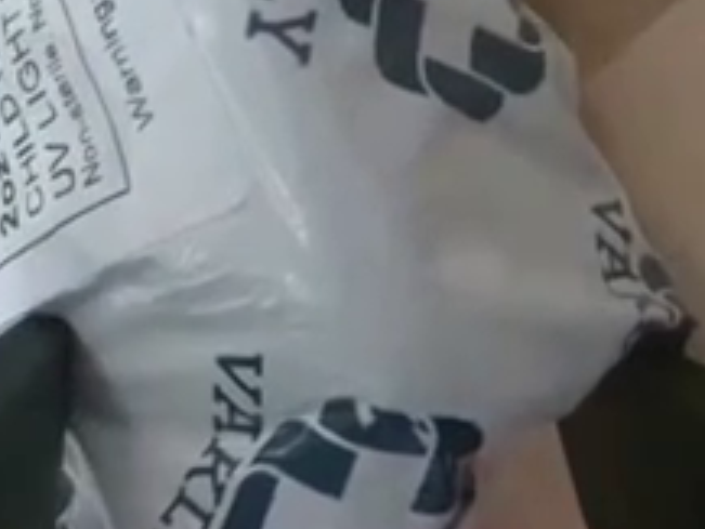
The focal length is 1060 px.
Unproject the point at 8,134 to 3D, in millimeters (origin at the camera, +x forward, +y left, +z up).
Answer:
(100, 34, 13)

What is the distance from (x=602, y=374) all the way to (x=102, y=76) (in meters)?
0.053

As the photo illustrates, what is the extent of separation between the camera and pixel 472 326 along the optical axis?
0.093 metres

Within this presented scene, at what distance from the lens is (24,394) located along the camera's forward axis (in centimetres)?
8.6

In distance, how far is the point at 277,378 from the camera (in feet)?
0.306

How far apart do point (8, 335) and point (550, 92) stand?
0.185 feet

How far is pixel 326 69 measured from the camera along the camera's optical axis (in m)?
0.093

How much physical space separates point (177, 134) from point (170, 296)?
0.014 m

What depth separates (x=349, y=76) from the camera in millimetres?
93

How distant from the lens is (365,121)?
93 mm

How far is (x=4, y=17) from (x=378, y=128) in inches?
1.59

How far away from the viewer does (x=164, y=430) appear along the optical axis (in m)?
0.099

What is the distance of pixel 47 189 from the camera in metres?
0.097

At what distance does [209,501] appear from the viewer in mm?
99

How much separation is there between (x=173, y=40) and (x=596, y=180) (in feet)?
0.138

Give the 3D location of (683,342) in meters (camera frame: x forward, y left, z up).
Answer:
(0.104, -0.030, -0.007)

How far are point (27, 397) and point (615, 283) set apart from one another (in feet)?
0.175

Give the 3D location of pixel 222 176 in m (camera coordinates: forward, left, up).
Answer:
(0.091, 0.012, 0.008)
